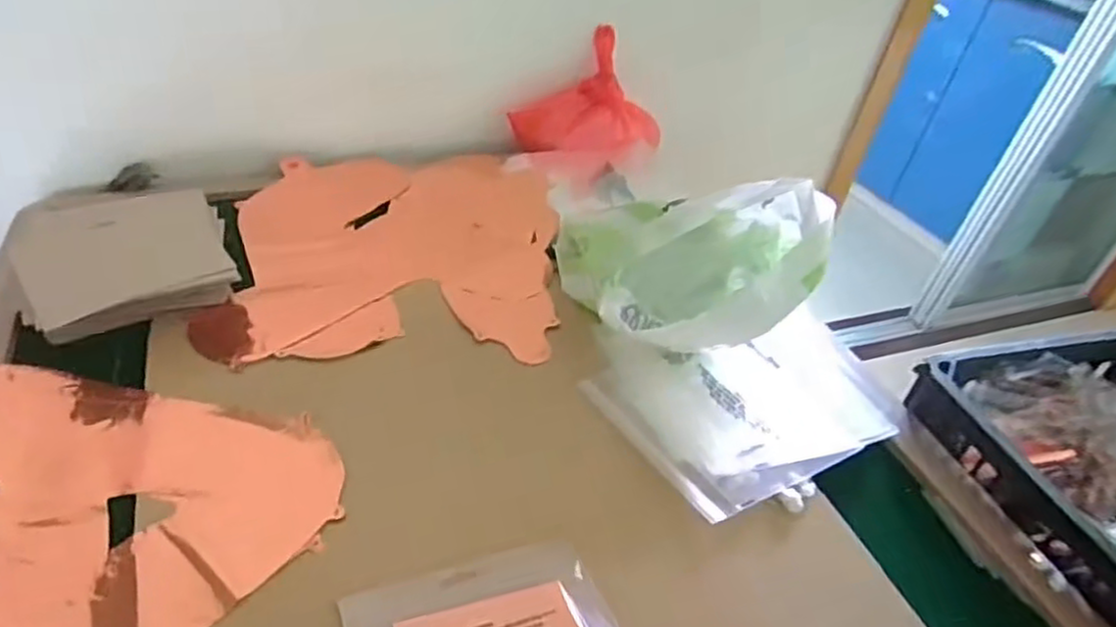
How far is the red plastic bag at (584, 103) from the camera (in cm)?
106.0
